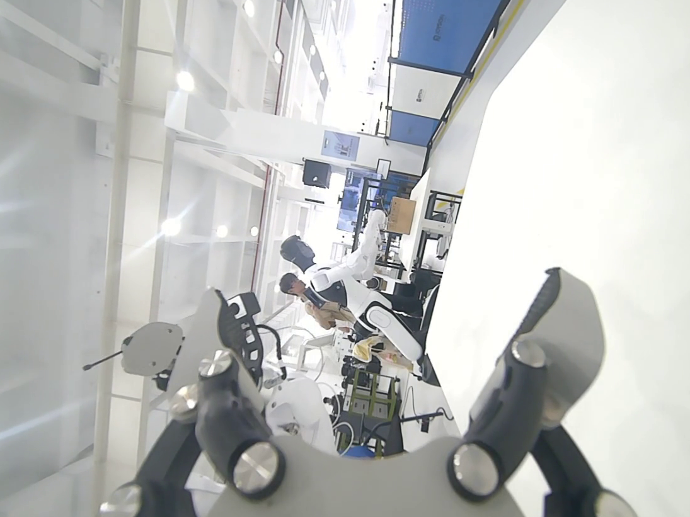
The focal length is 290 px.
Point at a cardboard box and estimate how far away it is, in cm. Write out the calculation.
Position in the image: (401, 214)
Edge pixels: (398, 233), (404, 198)
Span in the image = √((404 - 398)² + (233 - 198)²) = 36 px
Physical span ≈ 23.1 cm
Depth = focal length · physical span / span in the image = 290 · 23.1 / 36 = 186.1 cm
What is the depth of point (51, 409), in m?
2.679
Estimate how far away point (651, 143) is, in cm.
19.3
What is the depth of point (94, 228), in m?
2.760
